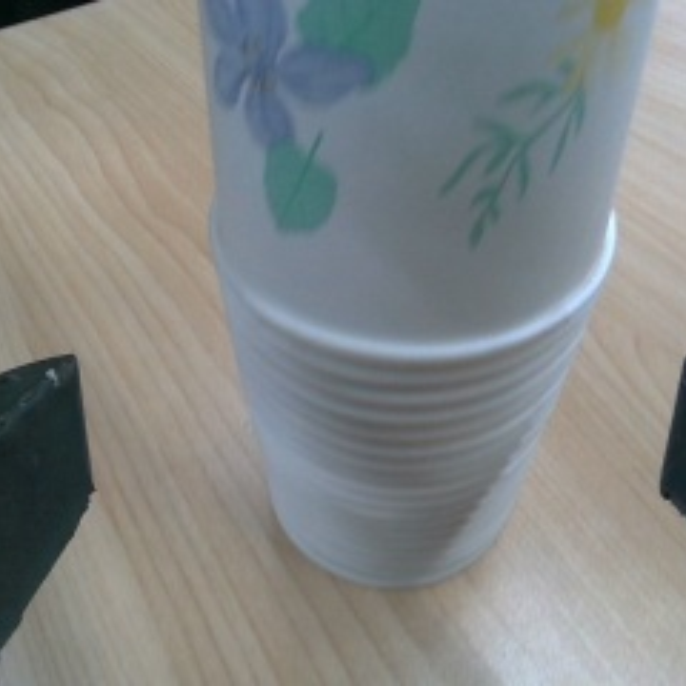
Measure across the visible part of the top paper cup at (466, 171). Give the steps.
Real size ≈ 5.7 cm
Opposite edges: (215, 171), (615, 171)
Size in the image = 615 − 215 = 400 px
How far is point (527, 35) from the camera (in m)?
0.065
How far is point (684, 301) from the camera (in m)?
0.223
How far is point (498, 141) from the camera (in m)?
0.072
